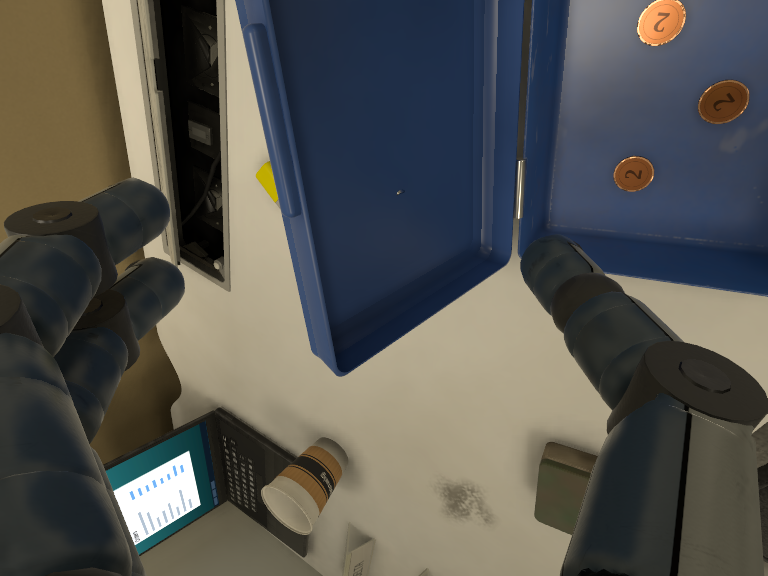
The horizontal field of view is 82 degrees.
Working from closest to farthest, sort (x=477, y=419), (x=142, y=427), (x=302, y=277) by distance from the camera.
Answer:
(x=302, y=277)
(x=477, y=419)
(x=142, y=427)

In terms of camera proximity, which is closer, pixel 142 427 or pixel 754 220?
pixel 754 220

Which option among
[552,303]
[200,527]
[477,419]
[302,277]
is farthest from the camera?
[200,527]

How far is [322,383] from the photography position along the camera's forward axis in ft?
2.041

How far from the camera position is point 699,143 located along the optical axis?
0.914 feet

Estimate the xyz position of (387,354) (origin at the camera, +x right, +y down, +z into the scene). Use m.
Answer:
(0.004, 0.079, 0.525)

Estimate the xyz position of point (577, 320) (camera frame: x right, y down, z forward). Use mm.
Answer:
(45, 8, 102)

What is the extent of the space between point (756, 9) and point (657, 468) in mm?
298

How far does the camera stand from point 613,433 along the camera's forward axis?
75 millimetres

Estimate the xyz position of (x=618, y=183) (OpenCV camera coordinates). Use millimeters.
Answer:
(165, -74, 310)

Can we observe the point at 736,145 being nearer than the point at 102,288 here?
No

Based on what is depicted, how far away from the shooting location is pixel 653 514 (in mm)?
57

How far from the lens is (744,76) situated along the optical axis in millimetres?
254

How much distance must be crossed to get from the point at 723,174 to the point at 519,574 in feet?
1.840

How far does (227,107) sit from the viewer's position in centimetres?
47.0

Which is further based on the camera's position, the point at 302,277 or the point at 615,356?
the point at 302,277

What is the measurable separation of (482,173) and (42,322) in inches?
10.95

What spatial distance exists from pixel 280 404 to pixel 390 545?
30.7cm

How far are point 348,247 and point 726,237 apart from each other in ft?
0.835

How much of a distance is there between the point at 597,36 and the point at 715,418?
11.28 inches

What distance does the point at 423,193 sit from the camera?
27.2 centimetres

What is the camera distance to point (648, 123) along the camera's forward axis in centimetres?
28.7

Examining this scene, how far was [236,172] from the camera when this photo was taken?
510 mm
